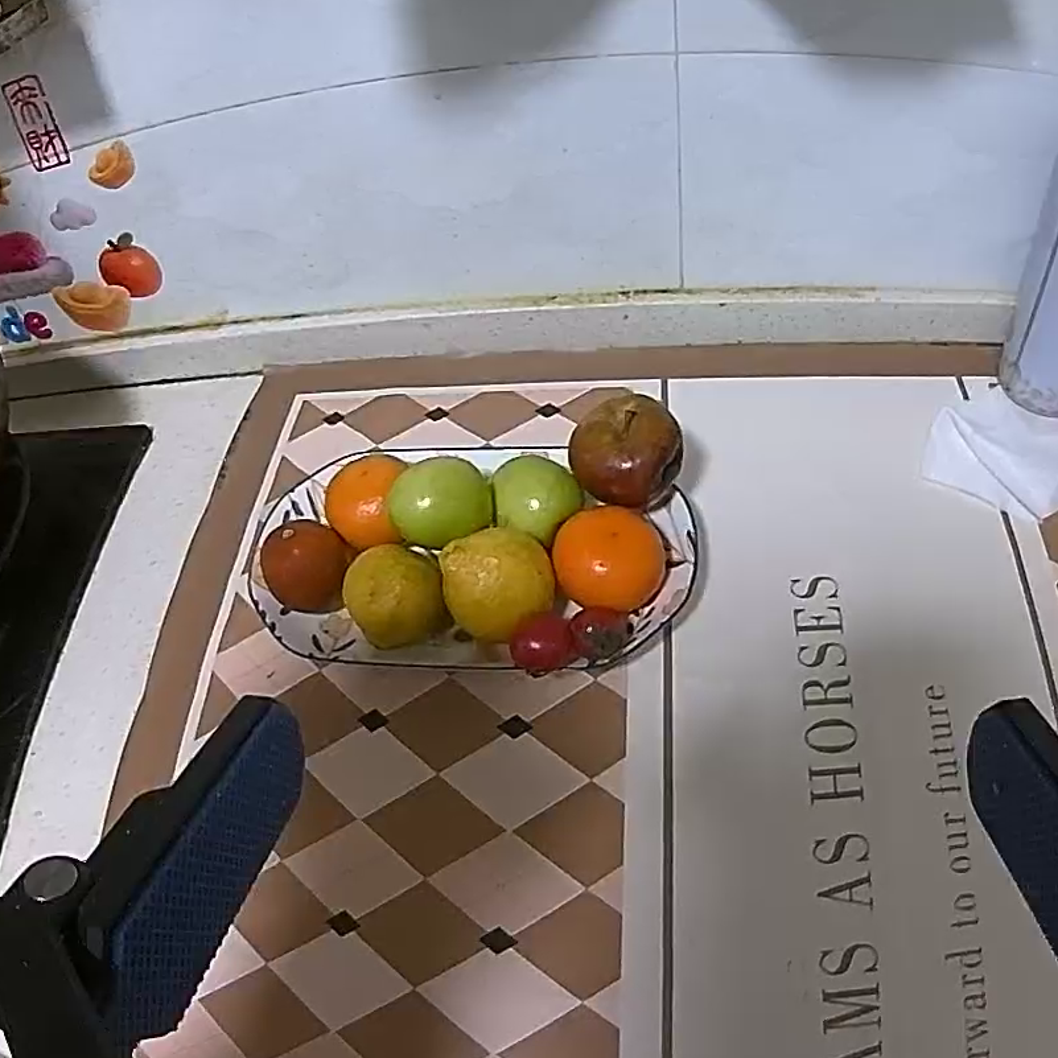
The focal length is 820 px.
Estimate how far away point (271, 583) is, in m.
0.43
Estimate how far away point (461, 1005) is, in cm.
32.2
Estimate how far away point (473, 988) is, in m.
0.33
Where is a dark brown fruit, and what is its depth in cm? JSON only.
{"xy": [626, 448], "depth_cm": 44.0}
